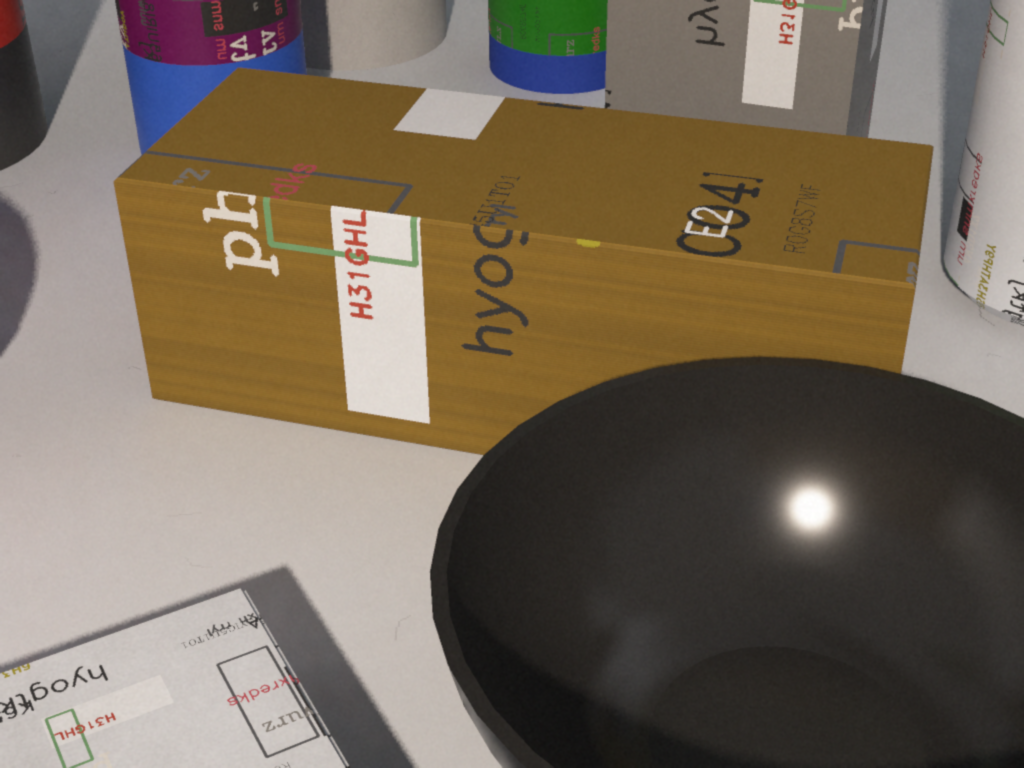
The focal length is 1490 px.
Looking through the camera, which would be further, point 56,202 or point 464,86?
point 464,86

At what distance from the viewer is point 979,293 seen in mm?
418

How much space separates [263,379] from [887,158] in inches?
6.46

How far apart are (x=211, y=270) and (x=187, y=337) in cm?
2.3

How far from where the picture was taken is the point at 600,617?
30.8 cm

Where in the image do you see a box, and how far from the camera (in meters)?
[497,252], 0.337 meters

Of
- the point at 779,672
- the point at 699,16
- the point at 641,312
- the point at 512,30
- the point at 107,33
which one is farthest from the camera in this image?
the point at 107,33

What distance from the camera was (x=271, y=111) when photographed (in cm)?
38.6

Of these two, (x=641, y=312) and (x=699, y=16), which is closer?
(x=641, y=312)

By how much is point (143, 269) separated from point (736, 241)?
14.7 cm

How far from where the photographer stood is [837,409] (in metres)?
0.318

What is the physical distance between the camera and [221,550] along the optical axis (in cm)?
34.4

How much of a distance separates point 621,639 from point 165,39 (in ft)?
0.872

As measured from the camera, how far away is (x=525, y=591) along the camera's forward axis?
29.6 cm

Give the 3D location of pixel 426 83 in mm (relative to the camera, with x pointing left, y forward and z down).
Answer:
(32, 561, -113)

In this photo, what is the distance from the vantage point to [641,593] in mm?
315

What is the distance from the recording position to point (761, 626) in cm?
31.6

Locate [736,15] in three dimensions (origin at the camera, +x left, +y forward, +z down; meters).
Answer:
(-0.063, 0.421, -0.104)
